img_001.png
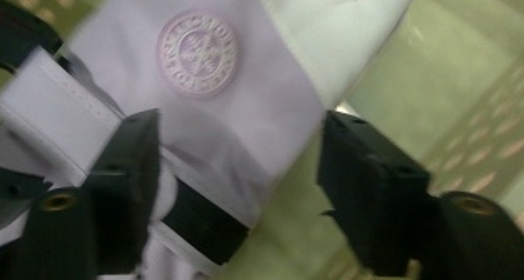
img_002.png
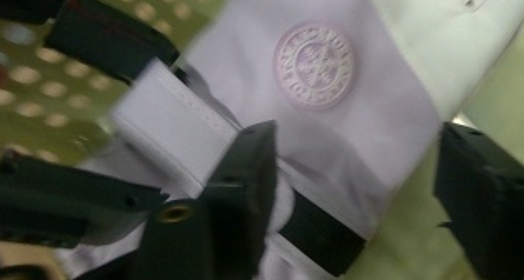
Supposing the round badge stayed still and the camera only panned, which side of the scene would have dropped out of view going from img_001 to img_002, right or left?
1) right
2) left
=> 1)
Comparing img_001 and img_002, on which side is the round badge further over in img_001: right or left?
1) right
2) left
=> 2)
